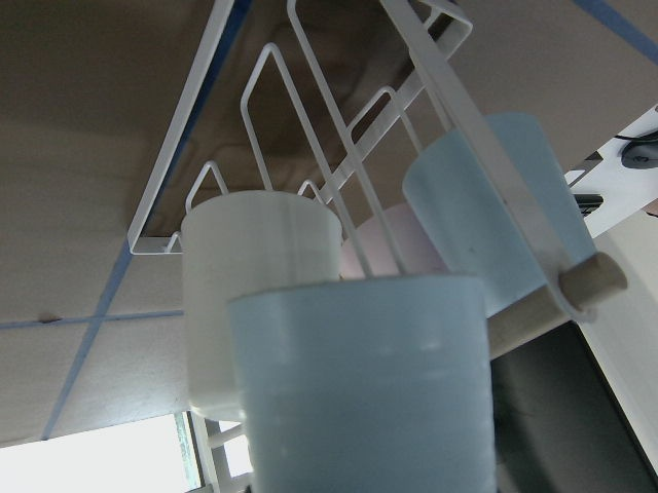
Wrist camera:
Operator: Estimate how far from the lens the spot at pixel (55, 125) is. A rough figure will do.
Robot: 24 cm
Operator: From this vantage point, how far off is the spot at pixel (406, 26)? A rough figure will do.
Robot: 20 cm
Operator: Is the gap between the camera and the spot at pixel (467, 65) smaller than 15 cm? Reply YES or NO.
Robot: NO
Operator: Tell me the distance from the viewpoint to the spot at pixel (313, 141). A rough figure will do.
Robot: 20 cm
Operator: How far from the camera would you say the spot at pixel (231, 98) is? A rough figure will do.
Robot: 26 cm
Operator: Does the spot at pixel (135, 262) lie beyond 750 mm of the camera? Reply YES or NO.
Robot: NO
